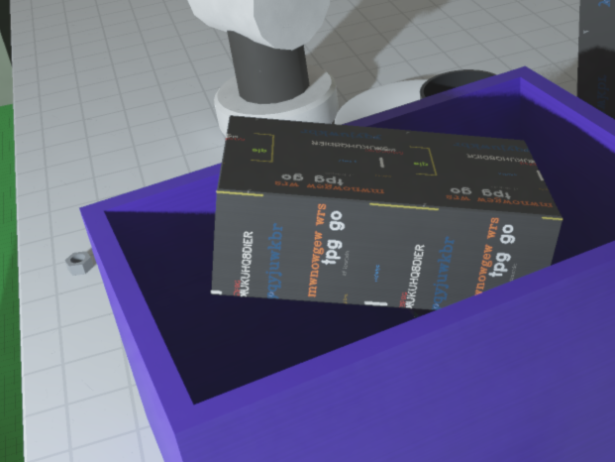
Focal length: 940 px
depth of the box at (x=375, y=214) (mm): 449
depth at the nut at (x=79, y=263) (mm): 782
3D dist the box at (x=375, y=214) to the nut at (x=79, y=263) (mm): 401
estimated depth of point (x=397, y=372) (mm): 416
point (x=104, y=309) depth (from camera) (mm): 742
